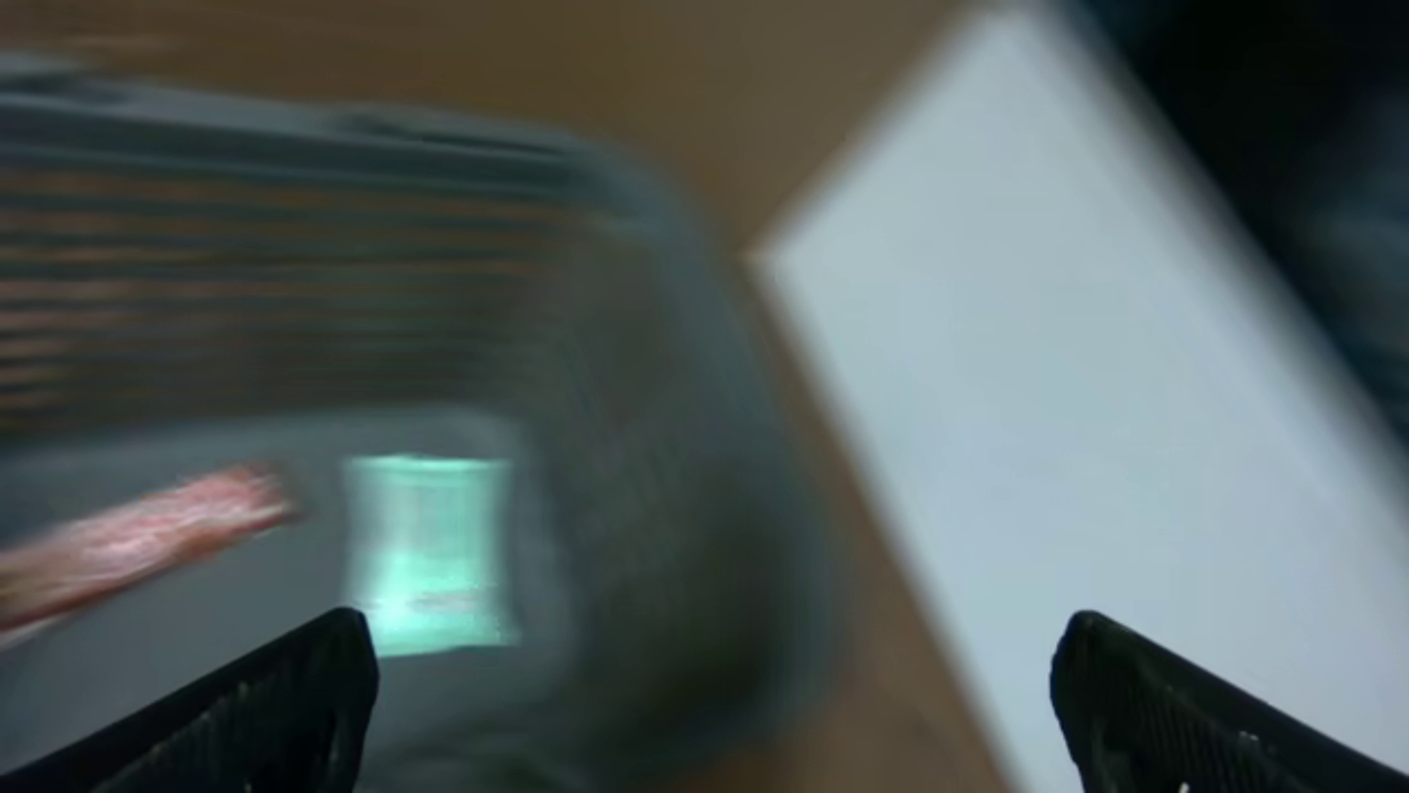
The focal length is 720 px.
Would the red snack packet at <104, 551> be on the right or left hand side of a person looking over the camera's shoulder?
left
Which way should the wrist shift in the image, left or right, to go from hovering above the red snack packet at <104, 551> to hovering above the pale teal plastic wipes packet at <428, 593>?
right
